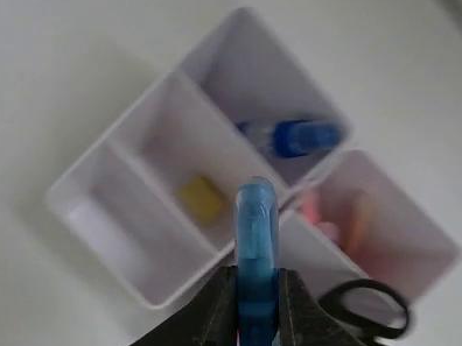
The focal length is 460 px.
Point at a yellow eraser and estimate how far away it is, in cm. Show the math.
Pixel: (203, 200)
Edge pixels: (188, 182), (217, 217)
Apparent size = sqrt((217 - 188)**2 + (217 - 182)**2) = 45 px
Real size ~ 3.4 cm
Depth = focal length * real size / apparent size = 460 * 3.4 / 45 = 34.8 cm
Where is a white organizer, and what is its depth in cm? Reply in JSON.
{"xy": [116, 198], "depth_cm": 33.1}
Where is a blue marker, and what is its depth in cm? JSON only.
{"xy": [256, 214], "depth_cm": 14.2}
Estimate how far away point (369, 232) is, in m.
0.306
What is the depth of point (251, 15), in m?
0.243
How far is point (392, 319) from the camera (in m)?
0.265
